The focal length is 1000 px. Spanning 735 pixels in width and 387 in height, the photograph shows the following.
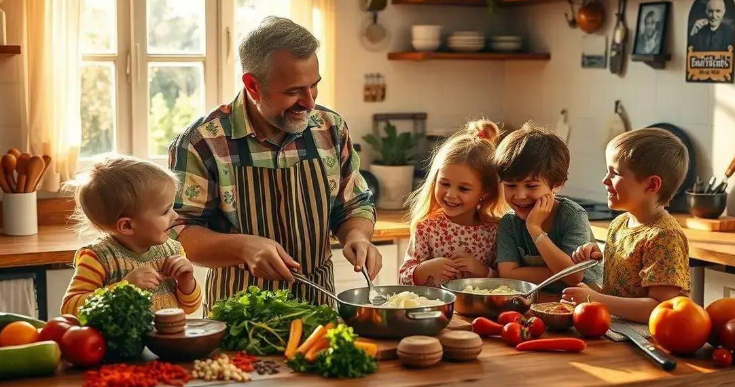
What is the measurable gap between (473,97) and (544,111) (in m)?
0.39

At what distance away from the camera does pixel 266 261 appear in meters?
2.33

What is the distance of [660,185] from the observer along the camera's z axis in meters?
2.50

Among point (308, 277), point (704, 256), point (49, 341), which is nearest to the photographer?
point (49, 341)

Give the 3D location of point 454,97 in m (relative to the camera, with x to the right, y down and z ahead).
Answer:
(0.45, -0.49, 5.12)

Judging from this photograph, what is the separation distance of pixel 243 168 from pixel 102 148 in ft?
6.19

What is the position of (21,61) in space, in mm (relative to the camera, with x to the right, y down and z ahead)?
(-1429, -545, 4120)

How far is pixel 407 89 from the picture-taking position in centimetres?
499

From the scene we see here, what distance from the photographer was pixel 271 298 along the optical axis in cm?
223

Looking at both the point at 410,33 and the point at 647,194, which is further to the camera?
the point at 410,33

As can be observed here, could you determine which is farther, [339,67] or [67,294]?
[339,67]

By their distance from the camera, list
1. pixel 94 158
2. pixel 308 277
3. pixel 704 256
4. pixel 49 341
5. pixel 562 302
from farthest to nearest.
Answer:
pixel 94 158
pixel 704 256
pixel 308 277
pixel 562 302
pixel 49 341

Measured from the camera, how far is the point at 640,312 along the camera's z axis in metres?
2.37

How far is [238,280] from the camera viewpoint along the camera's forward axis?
278 cm

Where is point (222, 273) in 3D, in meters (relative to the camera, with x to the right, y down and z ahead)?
(-0.41, 0.22, 2.80)

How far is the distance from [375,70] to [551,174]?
232cm

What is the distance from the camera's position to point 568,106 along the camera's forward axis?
15.8ft

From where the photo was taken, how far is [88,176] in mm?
2441

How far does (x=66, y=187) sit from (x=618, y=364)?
2804mm

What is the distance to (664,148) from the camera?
8.34 ft

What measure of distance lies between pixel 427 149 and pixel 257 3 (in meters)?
1.12

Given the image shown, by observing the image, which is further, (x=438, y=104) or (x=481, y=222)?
(x=438, y=104)

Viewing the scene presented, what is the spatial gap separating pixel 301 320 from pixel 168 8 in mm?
2615
